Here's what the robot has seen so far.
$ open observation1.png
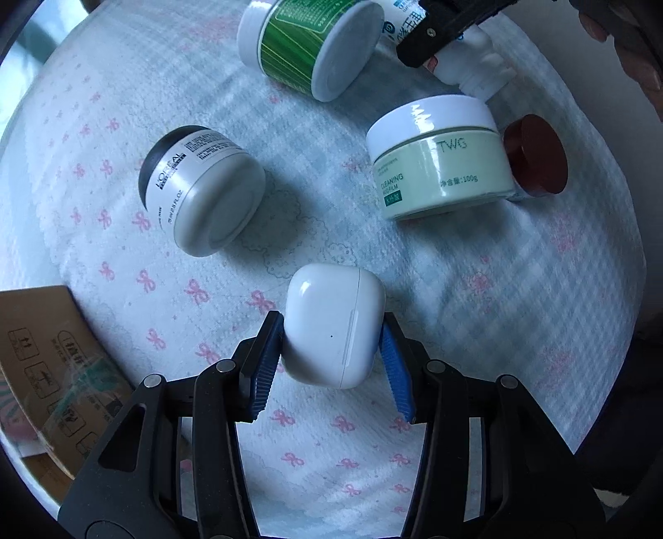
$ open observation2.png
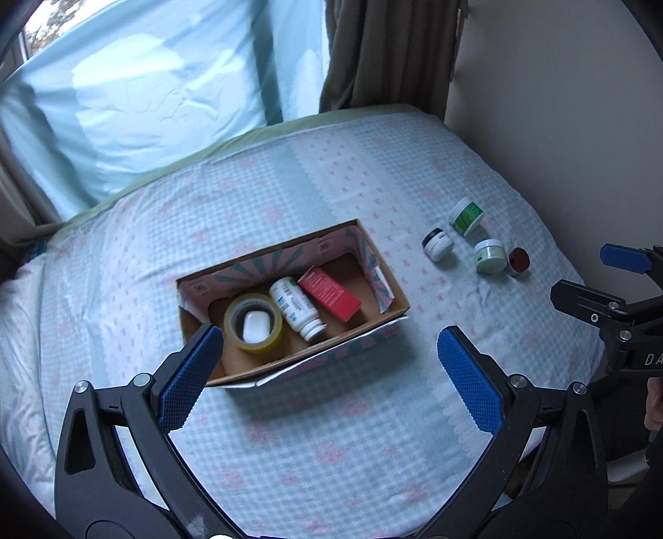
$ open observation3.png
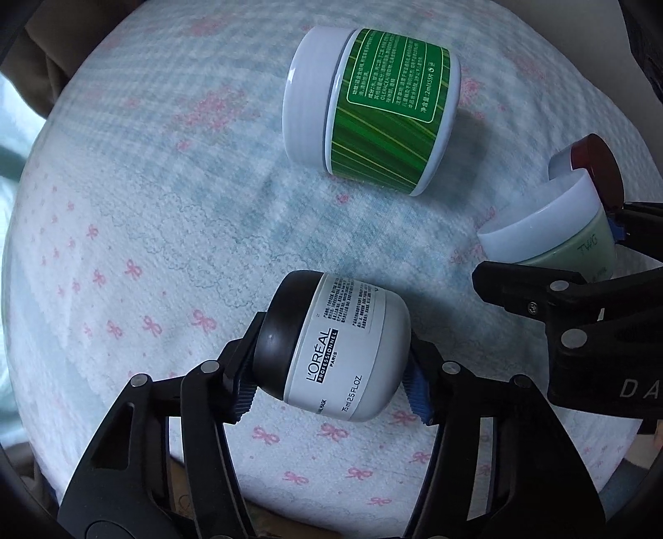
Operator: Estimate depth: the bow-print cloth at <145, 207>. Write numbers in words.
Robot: One hundred nineteen millimetres
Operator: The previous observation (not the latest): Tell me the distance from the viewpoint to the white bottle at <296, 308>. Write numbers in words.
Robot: Three hundred eighty-nine millimetres
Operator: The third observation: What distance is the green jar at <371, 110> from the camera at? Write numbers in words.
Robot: Sixty-five millimetres
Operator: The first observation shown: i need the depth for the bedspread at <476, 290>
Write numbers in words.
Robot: One hundred thirty-five millimetres
